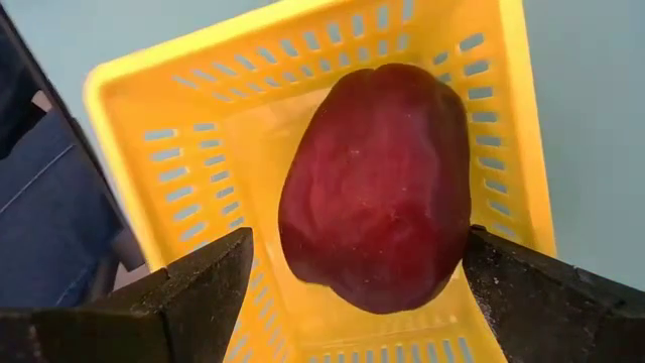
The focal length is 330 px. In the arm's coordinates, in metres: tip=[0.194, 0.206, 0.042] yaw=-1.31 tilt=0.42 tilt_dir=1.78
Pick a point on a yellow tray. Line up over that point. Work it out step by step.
Yellow tray: at (172, 151)
Spot straight below the gripper: (354, 238)
Offset right in the image ~ -0.076 m
Offset up in the image ~ 0.022 m
Image right, in the arm's axes = (cos(yaw), sin(yaw)) = (cos(-1.31), sin(-1.31)) = (0.258, -0.966)
Image up, in the arm's axes = (-sin(yaw), cos(yaw)) = (0.966, 0.258)
Move = offset right * image right + offset up * image up = -0.076 * (0.258, -0.966) + 0.022 * (0.966, 0.258) = (0.002, 0.079) m
Goal = tip + move = (0.194, 0.206) + (0.002, 0.079) = (0.196, 0.285) m
Distance to move = sqrt(0.002**2 + 0.079**2) = 0.079 m
Lined up to begin with (within 0.02 m)? 0.079 >= 0.02, so no
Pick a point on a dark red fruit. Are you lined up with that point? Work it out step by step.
Dark red fruit: at (378, 187)
Spot straight below the gripper: (354, 238)
Offset right in the image ~ 0.009 m
Offset up in the image ~ 0.022 m
Image right, in the arm's axes = (cos(yaw), sin(yaw)) = (cos(-1.31), sin(-1.31)) = (0.258, -0.966)
Image up, in the arm's axes = (-sin(yaw), cos(yaw)) = (0.966, 0.258)
Move = offset right * image right + offset up * image up = 0.009 * (0.258, -0.966) + 0.022 * (0.966, 0.258) = (0.024, -0.003) m
Goal = tip + move = (0.194, 0.206) + (0.024, -0.003) = (0.218, 0.203) m
Distance to move = sqrt(0.024**2 + (-0.003)**2) = 0.024 m
Lined up (within 0.02 m)? 0.024 >= 0.02, so no
